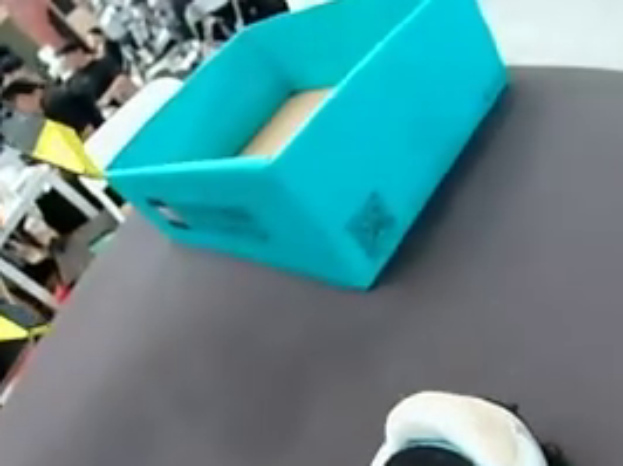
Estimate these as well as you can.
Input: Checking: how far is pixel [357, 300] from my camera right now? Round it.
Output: 0.39m
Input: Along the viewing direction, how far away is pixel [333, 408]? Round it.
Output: 0.33m
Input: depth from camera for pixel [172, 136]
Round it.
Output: 0.64m
